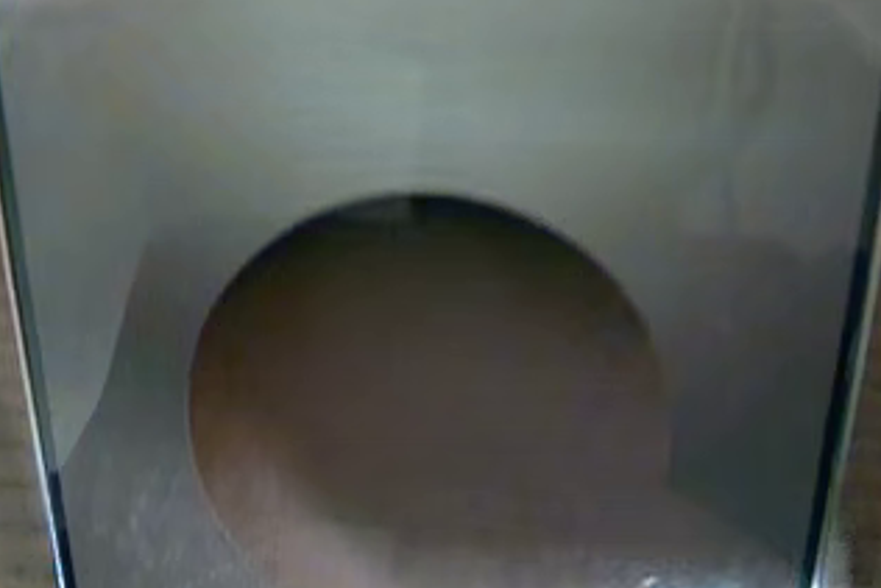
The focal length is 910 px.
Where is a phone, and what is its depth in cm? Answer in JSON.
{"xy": [444, 107], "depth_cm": 7.8}
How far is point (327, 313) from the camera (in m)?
0.086
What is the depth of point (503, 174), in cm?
8.0
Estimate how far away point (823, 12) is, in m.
0.073
